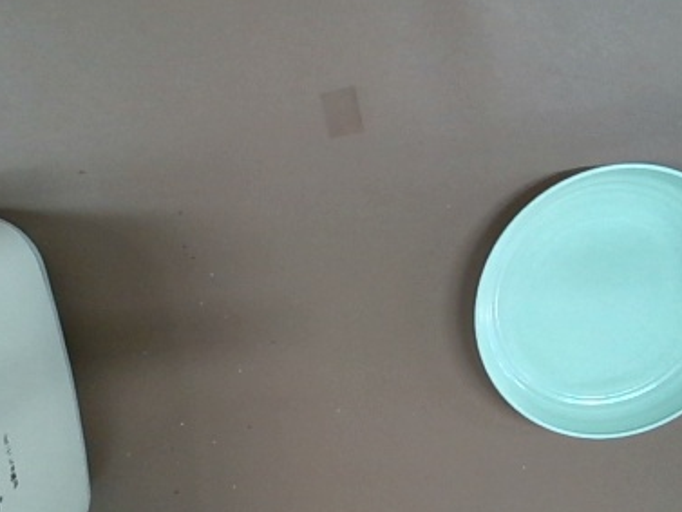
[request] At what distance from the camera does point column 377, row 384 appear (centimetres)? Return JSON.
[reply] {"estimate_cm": 51.1}
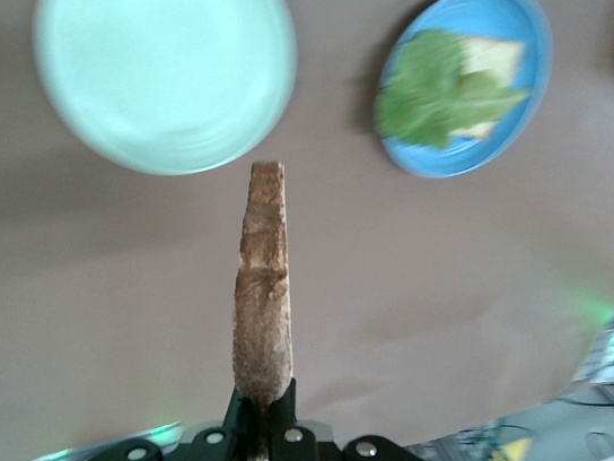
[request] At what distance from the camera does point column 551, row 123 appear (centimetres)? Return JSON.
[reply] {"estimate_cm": 56.5}
